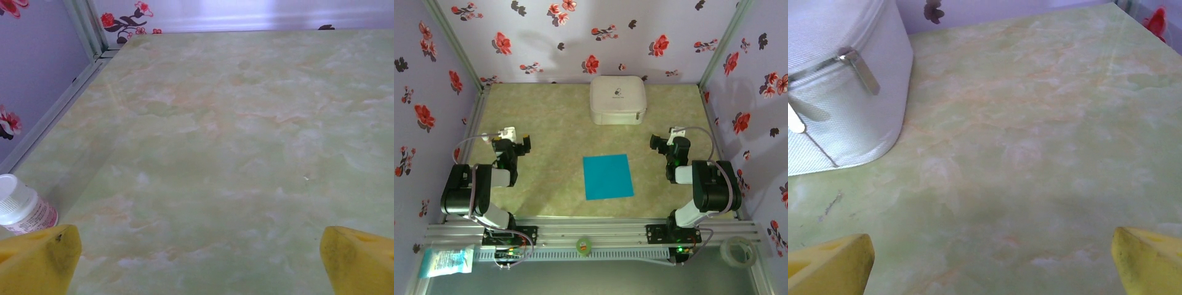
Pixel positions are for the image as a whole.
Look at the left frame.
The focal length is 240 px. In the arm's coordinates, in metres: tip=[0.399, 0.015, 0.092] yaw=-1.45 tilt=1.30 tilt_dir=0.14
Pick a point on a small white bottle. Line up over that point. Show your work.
Small white bottle: pixel (21, 208)
Going straight down, the gripper lands at: (211, 284)
Error right in the picture ≈ -0.124 m
Error up in the picture ≈ 0.037 m
Picture right, in the arm's axes = (cos(yaw), sin(yaw)) = (cos(-1.45), sin(-1.45)) = (0.121, -0.993)
Picture up, in the arm's axes = (-sin(yaw), cos(yaw)) = (0.993, 0.121)
Move = error right * picture right + error up * picture up = -0.124 * (0.121, -0.993) + 0.037 * (0.993, 0.121) = (0.022, 0.128) m
New position = tip + move = (0.399, 0.015) + (0.022, 0.128) = (0.421, 0.143) m
Length of the move = sqrt(0.022^2 + 0.128^2) = 0.130 m
Lined up before the move (within 0.02 m)? 0.130 >= 0.02, so no
